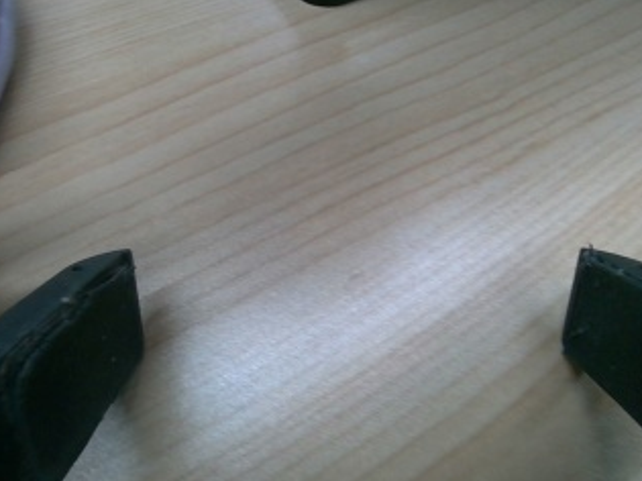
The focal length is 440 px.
**Question:** What's the z-distance of pixel <310, 60> from the camera?
**Answer:** 0.135 m

**Question:** how far is it pixel <537, 359> to pixel <455, 80>
**Answer:** 0.082 m

**Question:** Please estimate how far pixel <310, 60> lies from pixel <7, 210>.
**Answer:** 0.095 m

**Question:** What is the depth value of pixel <7, 210>?
**Answer:** 0.111 m

**Question:** Is it more than 0.08 m from the camera to pixel <312, 145>?
**Answer:** yes

**Question:** Find the distance between pixel <223, 294> and the camera.
**Answer:** 0.102 m

